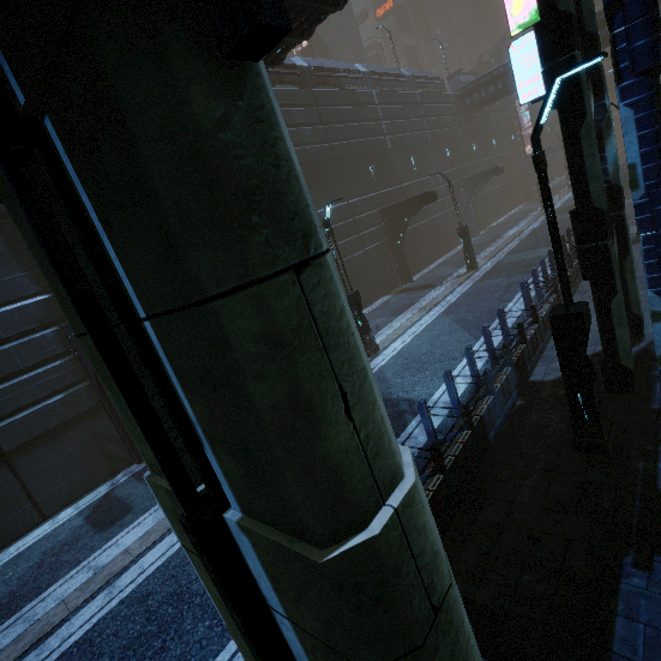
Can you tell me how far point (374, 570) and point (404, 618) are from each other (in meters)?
0.31

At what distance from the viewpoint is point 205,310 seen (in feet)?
4.52

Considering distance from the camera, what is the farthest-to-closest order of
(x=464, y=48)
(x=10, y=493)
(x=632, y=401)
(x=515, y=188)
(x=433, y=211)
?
1. (x=464, y=48)
2. (x=515, y=188)
3. (x=433, y=211)
4. (x=10, y=493)
5. (x=632, y=401)

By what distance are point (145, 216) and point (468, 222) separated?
113ft

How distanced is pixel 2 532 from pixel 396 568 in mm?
13291

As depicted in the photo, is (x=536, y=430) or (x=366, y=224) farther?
(x=366, y=224)

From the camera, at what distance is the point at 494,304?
49.3 feet

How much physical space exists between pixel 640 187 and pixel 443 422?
5.57 meters

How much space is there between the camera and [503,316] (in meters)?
10.6

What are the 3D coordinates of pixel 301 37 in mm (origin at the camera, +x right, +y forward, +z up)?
(-829, 11076, 8444)

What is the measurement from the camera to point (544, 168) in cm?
536

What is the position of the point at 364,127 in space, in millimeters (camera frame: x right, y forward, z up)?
(2036, 23219, 12243)

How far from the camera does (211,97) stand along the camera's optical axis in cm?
125

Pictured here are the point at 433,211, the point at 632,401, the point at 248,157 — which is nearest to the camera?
the point at 248,157

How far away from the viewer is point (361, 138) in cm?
2327

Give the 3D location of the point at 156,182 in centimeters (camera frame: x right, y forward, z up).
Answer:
(-56, 124, 48)

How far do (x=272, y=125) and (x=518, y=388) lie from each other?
8.70 metres

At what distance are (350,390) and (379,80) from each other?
30184 mm

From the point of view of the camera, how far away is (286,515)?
5.48ft

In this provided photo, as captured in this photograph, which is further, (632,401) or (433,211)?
(433,211)

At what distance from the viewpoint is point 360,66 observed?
25091 millimetres

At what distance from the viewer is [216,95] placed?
4.15ft

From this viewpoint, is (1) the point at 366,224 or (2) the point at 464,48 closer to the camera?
(1) the point at 366,224
